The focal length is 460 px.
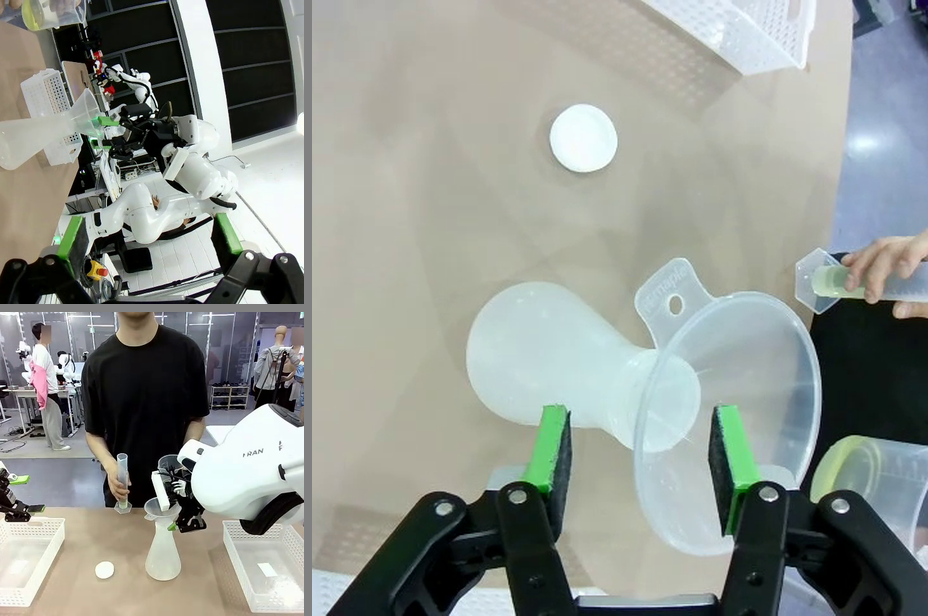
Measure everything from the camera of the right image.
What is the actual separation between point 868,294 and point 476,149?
33.0 centimetres

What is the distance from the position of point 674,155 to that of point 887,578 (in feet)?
1.26

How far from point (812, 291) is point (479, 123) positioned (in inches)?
13.07

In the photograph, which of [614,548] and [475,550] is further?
[614,548]

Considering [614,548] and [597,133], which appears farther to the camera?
[614,548]

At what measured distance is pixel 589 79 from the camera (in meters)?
0.36

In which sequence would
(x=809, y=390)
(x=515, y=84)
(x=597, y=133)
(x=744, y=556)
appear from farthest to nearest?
1. (x=597, y=133)
2. (x=515, y=84)
3. (x=809, y=390)
4. (x=744, y=556)

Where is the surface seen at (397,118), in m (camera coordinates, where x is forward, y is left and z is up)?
(0.282, 0.155, 0.132)

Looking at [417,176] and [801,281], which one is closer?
[417,176]

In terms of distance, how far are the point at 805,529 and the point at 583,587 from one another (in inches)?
14.29

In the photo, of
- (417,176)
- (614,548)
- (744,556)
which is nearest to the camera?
(744,556)

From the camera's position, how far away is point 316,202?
0.26 metres

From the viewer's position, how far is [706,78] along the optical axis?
419 millimetres

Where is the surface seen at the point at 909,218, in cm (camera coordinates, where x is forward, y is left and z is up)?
(232.9, -168.8, 52.7)

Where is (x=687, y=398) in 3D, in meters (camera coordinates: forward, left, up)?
(0.184, -0.027, -0.036)

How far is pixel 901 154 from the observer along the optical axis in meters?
2.27

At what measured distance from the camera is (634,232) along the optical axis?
1.270ft

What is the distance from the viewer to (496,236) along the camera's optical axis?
12.87 inches

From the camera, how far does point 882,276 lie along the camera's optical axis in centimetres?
34.1

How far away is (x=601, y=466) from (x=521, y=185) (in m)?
0.24

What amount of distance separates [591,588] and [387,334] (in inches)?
11.56

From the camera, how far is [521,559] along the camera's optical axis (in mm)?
80

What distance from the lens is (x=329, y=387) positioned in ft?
0.88
